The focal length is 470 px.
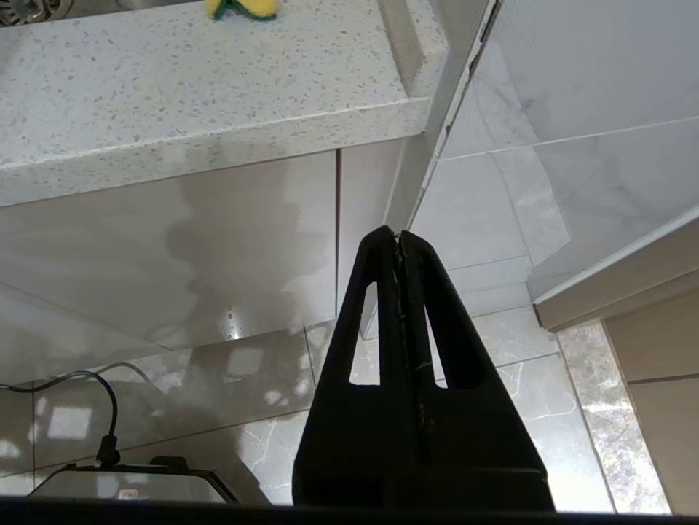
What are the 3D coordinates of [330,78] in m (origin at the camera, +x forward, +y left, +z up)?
(0.283, 0.011, 0.111)

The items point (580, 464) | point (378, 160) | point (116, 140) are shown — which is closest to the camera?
point (116, 140)

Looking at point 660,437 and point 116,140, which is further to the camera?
point 660,437

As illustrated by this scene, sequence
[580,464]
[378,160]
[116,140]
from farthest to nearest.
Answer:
[580,464], [378,160], [116,140]

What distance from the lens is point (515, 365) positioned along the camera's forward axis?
1.095m

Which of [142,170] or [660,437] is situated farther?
[660,437]

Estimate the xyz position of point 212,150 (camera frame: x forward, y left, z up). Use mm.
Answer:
(286, 84, 68)

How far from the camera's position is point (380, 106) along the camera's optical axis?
0.279 metres

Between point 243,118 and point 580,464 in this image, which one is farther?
point 580,464

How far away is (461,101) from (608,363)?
1.076 meters

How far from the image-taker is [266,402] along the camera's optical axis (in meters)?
1.013

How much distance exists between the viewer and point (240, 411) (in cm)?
100.3

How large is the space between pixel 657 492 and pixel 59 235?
1296 mm

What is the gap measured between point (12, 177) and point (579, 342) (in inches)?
45.55

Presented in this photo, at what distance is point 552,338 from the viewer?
1.115 metres

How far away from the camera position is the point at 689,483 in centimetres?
103.8

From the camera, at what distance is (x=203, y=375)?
3.332ft

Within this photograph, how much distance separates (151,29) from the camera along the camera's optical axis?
29.1cm

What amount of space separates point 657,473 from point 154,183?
1.286 meters

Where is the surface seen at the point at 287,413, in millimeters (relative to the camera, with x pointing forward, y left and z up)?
(1012, 135, -324)

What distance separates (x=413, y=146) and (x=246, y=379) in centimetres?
80.6

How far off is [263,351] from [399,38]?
86.2 centimetres

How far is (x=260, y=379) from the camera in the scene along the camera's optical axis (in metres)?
1.023
